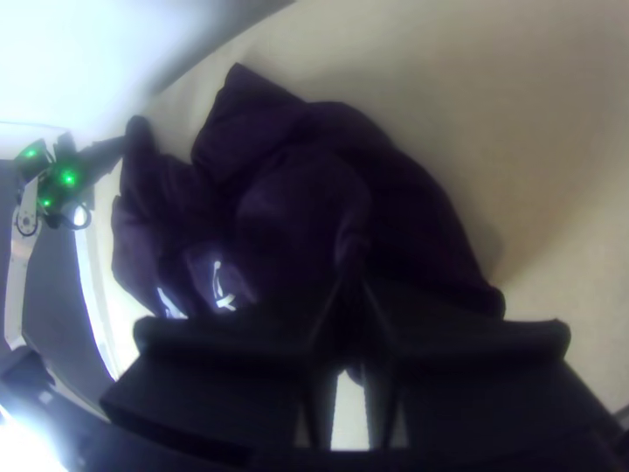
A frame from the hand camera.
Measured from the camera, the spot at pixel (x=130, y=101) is 76.0 cm away.
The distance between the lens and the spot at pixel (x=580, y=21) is 10.9 cm.
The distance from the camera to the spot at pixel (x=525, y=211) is 16.2 cm.
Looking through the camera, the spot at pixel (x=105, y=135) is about 97.4 cm away.
